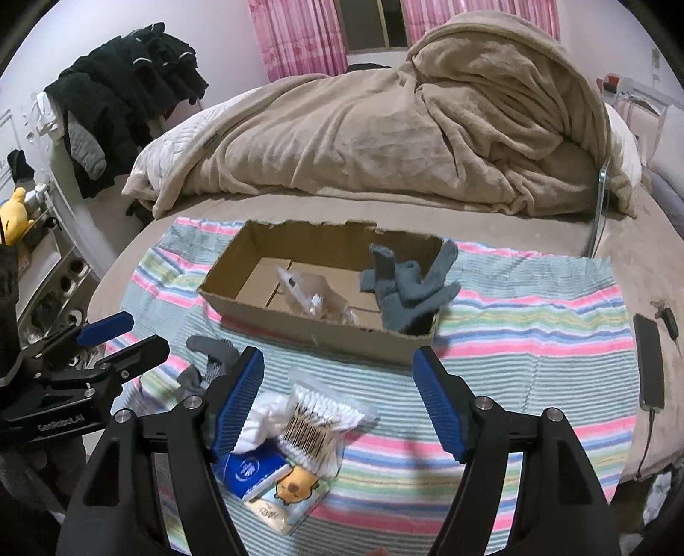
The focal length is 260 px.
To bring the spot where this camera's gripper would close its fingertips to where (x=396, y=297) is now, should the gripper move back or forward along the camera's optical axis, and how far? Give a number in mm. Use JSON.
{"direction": "forward", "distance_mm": 113}

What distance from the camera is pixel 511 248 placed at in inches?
14.11

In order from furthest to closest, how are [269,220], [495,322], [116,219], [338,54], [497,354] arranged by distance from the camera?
[338,54]
[116,219]
[269,220]
[495,322]
[497,354]

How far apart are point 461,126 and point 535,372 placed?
40.3cm

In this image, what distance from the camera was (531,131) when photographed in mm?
308

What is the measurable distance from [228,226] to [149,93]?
1.430m

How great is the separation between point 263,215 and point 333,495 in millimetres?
500

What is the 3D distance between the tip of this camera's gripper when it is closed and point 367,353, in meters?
0.120

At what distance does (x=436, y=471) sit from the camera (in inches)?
6.40

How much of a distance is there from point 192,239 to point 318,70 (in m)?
2.624

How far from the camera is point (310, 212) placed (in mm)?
498

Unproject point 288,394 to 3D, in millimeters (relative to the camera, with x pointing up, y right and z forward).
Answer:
(-113, -49, 241)

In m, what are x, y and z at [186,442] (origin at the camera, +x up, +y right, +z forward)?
(-0.045, -0.042, 0.054)

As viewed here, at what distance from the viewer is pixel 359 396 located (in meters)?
0.226

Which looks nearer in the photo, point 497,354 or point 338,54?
point 497,354

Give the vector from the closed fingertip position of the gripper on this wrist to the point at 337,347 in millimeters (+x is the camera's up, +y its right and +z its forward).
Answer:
(-29, -2, 125)

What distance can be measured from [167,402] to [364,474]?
0.720 feet

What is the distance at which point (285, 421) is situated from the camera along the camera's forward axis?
0.203 m

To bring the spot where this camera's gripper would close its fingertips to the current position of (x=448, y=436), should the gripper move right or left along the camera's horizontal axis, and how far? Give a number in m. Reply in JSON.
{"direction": "right", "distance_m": 0.035}

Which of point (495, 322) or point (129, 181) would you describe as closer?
point (495, 322)

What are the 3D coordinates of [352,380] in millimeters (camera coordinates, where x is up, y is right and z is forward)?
(-94, 14, 236)

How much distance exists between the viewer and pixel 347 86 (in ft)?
1.809

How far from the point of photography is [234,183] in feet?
1.851

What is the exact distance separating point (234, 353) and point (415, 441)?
0.202 metres

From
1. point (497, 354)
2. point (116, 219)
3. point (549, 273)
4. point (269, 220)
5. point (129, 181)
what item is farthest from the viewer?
point (116, 219)

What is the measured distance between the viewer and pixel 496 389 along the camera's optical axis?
0.641 ft

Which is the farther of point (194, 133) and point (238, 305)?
point (194, 133)
